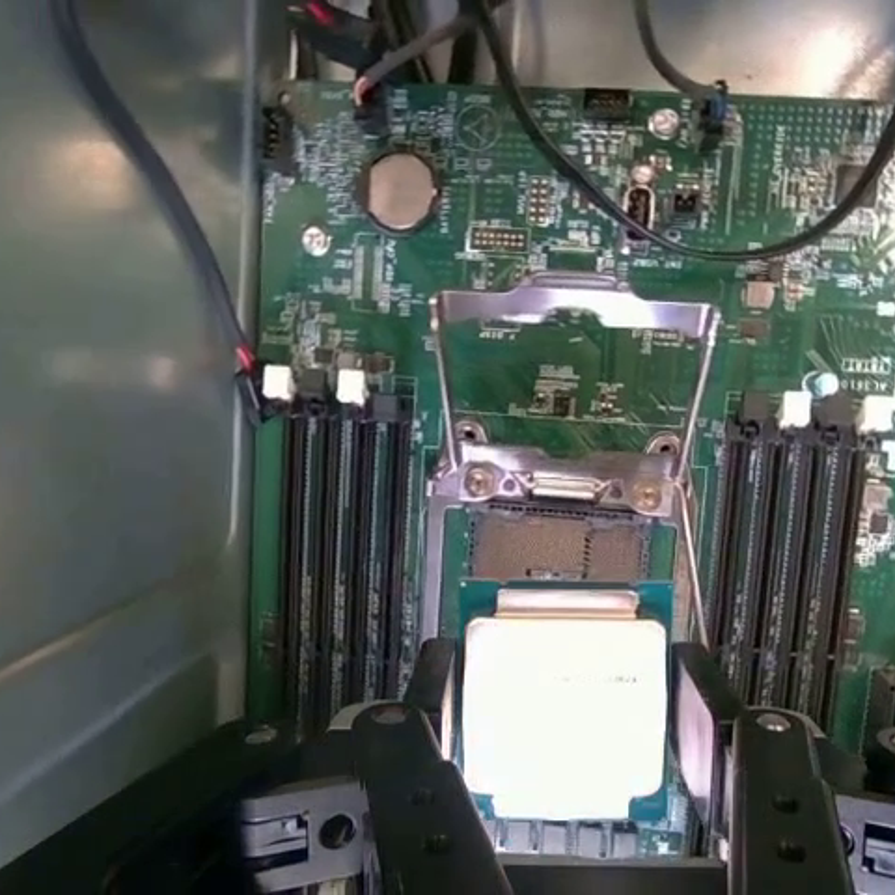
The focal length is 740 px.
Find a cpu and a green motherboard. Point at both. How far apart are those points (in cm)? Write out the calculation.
Cpu: at (565, 698), depth ≈ 13.8 cm
Green motherboard: at (526, 204), depth ≈ 20.5 cm
Gap across the image ≈ 11.6 cm
Depth gap = 20.5 - 13.8 = 6.7 cm
Distance = sqrt(gap across the image^2 + depth gap^2) = sqrt(11.6^2 + 6.7^2) = 13.4 cm
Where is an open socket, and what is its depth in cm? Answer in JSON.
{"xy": [554, 543], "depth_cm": 20.8}
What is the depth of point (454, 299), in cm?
16.0
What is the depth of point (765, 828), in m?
0.08
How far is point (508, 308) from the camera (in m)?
0.16
